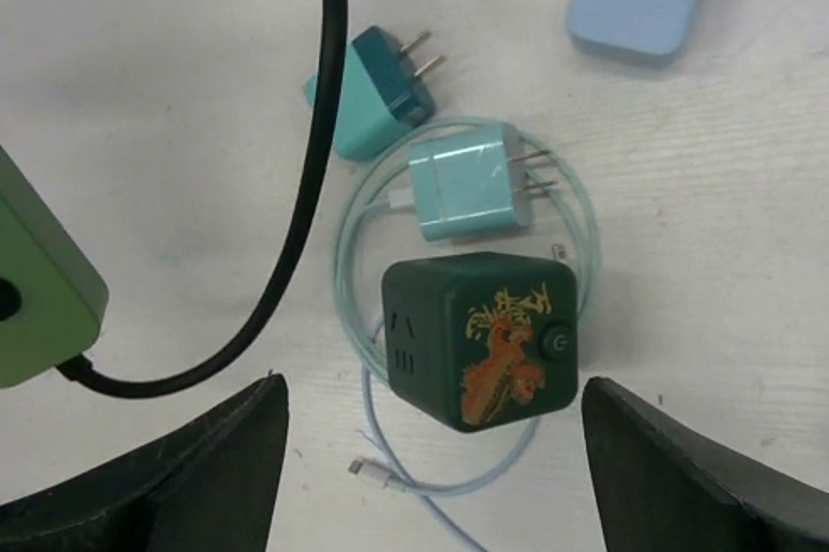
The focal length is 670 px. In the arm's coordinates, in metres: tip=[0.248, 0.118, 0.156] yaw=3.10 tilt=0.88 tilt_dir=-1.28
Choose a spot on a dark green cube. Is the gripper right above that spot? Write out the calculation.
Dark green cube: at (482, 324)
Where the gripper would land: (530, 352)
Error right in the picture ≈ -0.014 m
Error up in the picture ≈ 0.010 m
Picture right, in the arm's axes = (cos(yaw), sin(yaw)) = (cos(3.10), sin(3.10)) = (-0.999, 0.042)
Picture up, in the arm's axes = (-sin(yaw), cos(yaw)) = (-0.042, -0.999)
Move = error right · picture right + error up · picture up = -0.014 · (-0.999, 0.042) + 0.010 · (-0.042, -0.999) = (0.014, -0.011) m
New position = tip + move = (0.248, 0.118) + (0.014, -0.011) = (0.262, 0.107) m
Length of the move = √(0.014² + (-0.011)²) = 0.018 m
Lined up (within 0.02 m)? 0.018 < 0.02, so yes
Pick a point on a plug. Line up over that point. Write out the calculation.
Plug: at (387, 102)
Where the gripper would land: (530, 352)
Error right in the picture ≈ -0.070 m
Error up in the picture ≈ 0.099 m
Picture right, in the arm's axes = (cos(yaw), sin(yaw)) = (cos(3.10), sin(3.10)) = (-0.999, 0.042)
Picture up, in the arm's axes = (-sin(yaw), cos(yaw)) = (-0.042, -0.999)
Move = error right · picture right + error up · picture up = -0.070 · (-0.999, 0.042) + 0.099 · (-0.042, -0.999) = (0.066, -0.102) m
New position = tip + move = (0.248, 0.118) + (0.066, -0.102) = (0.314, 0.016) m
Length of the move = √(0.066² + (-0.102)²) = 0.121 m
Lined up to begin with (within 0.02 m)? 0.121 ≥ 0.02, so no
